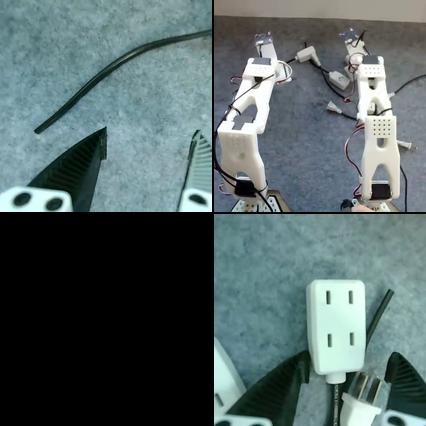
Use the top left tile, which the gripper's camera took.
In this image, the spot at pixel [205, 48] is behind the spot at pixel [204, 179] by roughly 5 cm.
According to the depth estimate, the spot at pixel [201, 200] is 7 cm from the camera.
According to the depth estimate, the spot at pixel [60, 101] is 13 cm from the camera.
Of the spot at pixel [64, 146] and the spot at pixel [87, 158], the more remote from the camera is the spot at pixel [64, 146].
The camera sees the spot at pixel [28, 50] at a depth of 13 cm.
